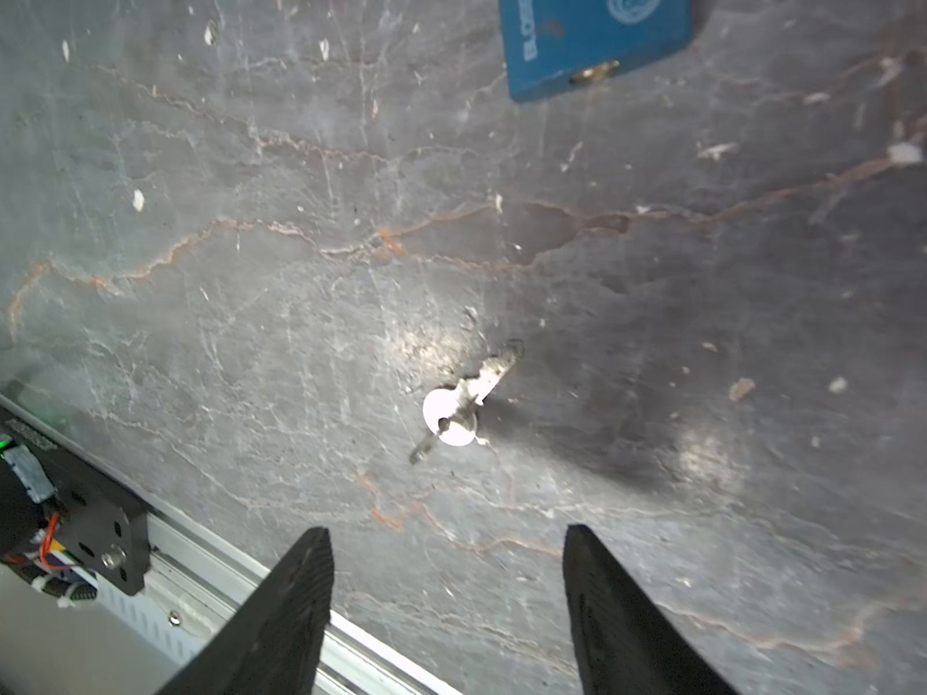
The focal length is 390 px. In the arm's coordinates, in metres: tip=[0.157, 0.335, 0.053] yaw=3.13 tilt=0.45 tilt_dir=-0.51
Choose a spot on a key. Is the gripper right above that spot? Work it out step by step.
Key: at (468, 397)
Spot straight below the gripper: (493, 461)
Error right in the image ≈ -0.008 m
Error up in the image ≈ 0.021 m
Image right, in the arm's axes = (cos(yaw), sin(yaw)) = (cos(3.13), sin(3.13)) = (-1.000, 0.012)
Image up, in the arm's axes = (-sin(yaw), cos(yaw)) = (-0.012, -1.000)
Move = error right × image right + error up × image up = -0.008 × (-1.000, 0.012) + 0.021 × (-0.012, -1.000) = (0.008, -0.021) m
Goal = tip + move = (0.157, 0.335) + (0.008, -0.021) = (0.165, 0.314) m
Length of the move = √(0.008² + (-0.021)²) = 0.022 m
Lined up (within 0.02 m)? 0.022 ≥ 0.02, so no
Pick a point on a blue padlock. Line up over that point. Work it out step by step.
Blue padlock: at (595, 42)
Spot straight below the gripper: (493, 461)
Error right in the image ≈ 0.024 m
Error up in the image ≈ 0.106 m
Image right, in the arm's axes = (cos(yaw), sin(yaw)) = (cos(3.13), sin(3.13)) = (-1.000, 0.012)
Image up, in the arm's axes = (-sin(yaw), cos(yaw)) = (-0.012, -1.000)
Move = error right × image right + error up × image up = 0.024 × (-1.000, 0.012) + 0.106 × (-0.012, -1.000) = (-0.025, -0.106) m
Goal = tip + move = (0.157, 0.335) + (-0.025, -0.106) = (0.132, 0.229) m
Length of the move = √((-0.025)² + (-0.106)²) = 0.109 m
Lined up before the move (within 0.02 m)? 0.109 ≥ 0.02, so no
